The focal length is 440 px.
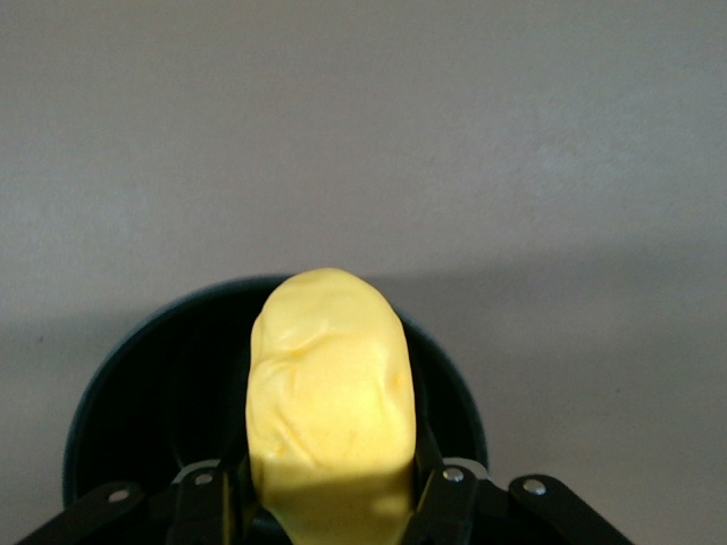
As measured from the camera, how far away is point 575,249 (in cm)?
26.1

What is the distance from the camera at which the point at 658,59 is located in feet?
0.84

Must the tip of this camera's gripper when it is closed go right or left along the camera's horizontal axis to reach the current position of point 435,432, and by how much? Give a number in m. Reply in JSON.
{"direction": "right", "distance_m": 0.044}

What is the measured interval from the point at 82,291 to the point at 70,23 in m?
0.14

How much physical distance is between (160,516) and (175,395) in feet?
0.42

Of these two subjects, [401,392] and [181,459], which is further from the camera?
[181,459]

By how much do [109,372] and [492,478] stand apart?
0.22m

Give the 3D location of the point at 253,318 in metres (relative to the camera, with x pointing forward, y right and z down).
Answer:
(0.221, -0.056, 0.022)

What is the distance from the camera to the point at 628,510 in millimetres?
274

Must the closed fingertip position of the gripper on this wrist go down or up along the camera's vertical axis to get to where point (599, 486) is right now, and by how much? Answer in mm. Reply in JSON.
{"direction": "down", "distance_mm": 73}

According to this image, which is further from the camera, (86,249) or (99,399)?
(86,249)

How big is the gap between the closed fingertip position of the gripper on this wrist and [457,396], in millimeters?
56

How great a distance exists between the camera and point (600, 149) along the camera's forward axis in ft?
0.85

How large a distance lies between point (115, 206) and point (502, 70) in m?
0.23

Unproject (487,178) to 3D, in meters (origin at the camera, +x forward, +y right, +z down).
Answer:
(0.255, 0.071, -0.055)

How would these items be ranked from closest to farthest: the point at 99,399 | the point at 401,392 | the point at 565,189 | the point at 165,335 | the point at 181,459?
the point at 401,392 → the point at 99,399 → the point at 165,335 → the point at 181,459 → the point at 565,189

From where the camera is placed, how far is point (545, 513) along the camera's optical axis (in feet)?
0.32

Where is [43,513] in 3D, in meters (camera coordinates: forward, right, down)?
(0.250, -0.185, 0.137)

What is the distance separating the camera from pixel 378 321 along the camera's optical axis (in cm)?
13.0

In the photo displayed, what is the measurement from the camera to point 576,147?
25.7 cm

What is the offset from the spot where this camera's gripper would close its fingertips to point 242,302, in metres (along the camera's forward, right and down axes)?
(0.040, -0.046, -0.047)

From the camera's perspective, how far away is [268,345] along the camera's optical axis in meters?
0.13

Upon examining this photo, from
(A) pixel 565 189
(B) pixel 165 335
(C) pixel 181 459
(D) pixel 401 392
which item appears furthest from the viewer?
(A) pixel 565 189

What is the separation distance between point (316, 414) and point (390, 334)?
3.1 cm

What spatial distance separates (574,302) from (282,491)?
0.21 meters

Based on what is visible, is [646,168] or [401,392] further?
[646,168]

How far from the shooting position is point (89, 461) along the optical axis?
165 millimetres
